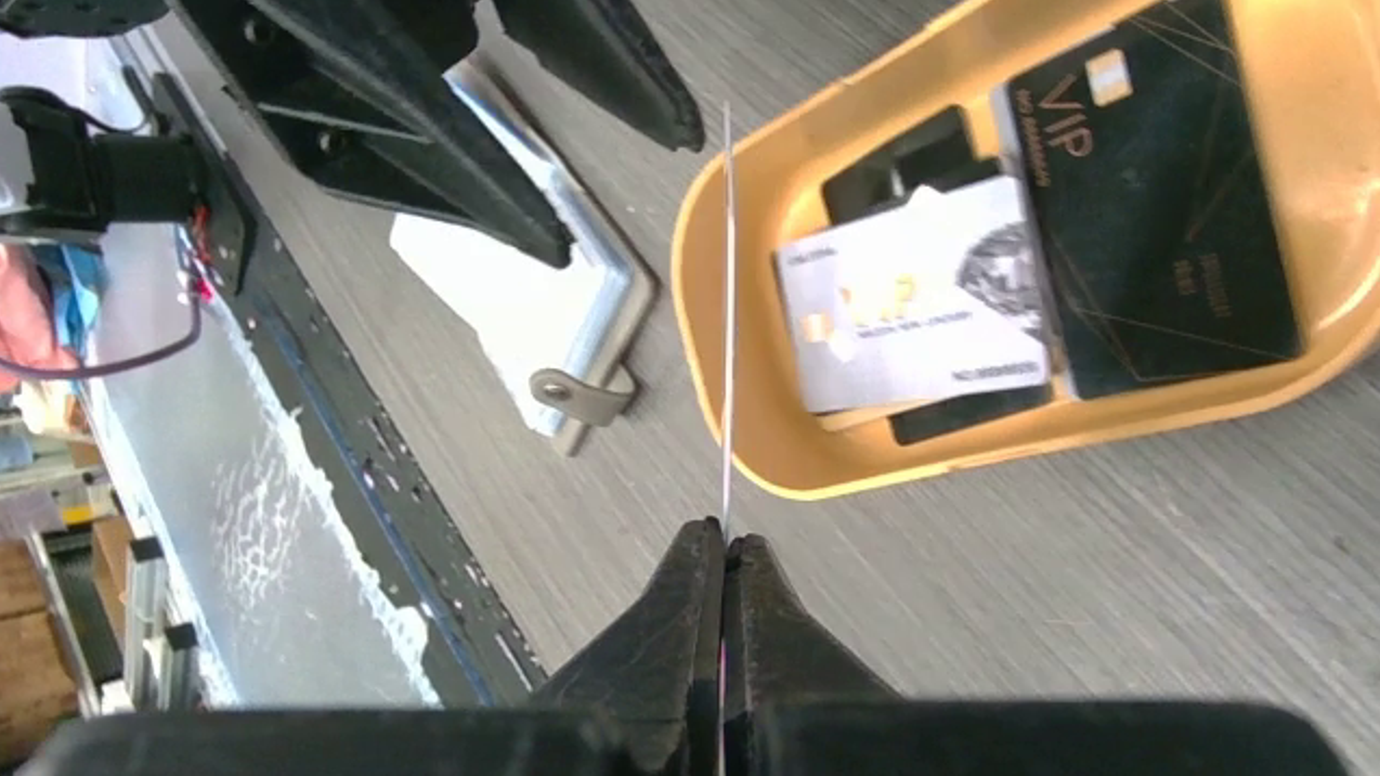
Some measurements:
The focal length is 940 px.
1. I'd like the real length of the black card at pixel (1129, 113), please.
84 millimeters
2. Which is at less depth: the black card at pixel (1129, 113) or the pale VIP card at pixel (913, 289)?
the black card
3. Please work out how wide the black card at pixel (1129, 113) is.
52 millimeters
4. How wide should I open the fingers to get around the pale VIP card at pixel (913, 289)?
54 millimeters
